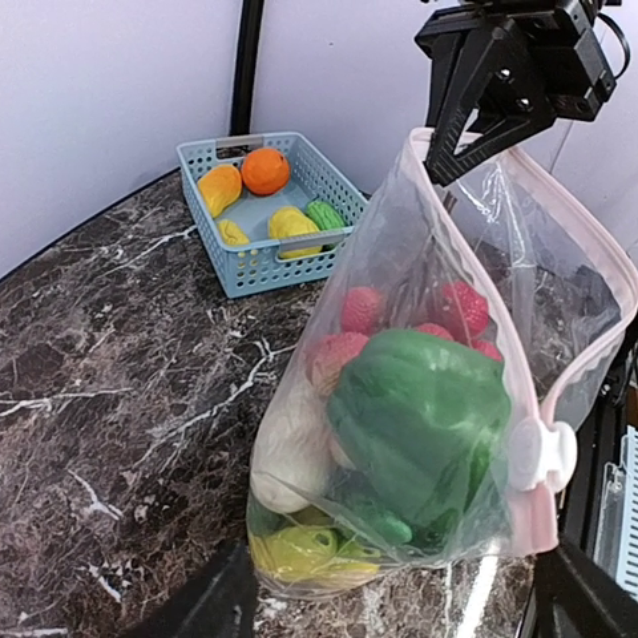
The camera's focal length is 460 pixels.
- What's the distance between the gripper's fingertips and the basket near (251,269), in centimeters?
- about 44.8 centimeters
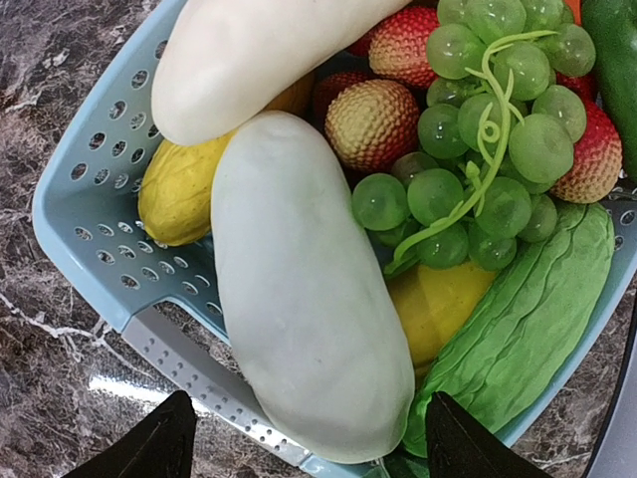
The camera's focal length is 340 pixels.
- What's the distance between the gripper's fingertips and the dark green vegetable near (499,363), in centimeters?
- about 6.2 centimeters
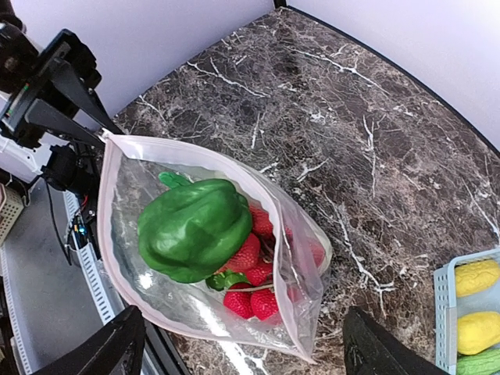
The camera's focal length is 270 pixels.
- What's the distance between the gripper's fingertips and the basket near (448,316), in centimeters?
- about 32.5 centimeters
